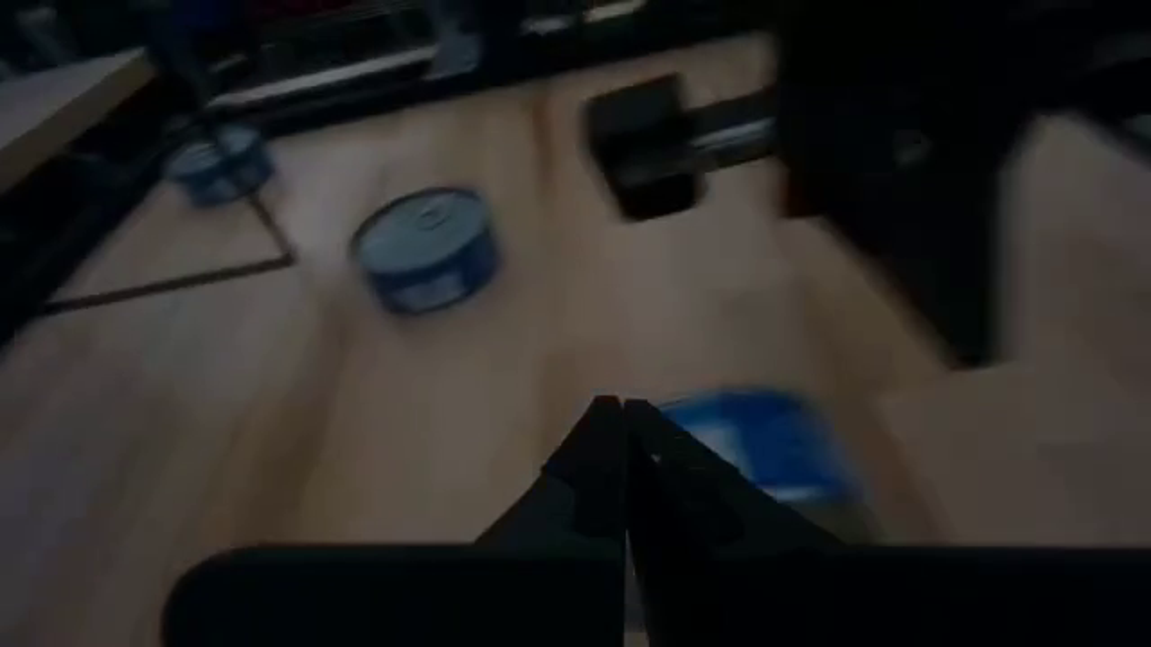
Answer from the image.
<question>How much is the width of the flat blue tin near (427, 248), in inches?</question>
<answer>That'd be about 3 in.</answer>
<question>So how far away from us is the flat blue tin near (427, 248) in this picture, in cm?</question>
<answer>About 33 cm.</answer>
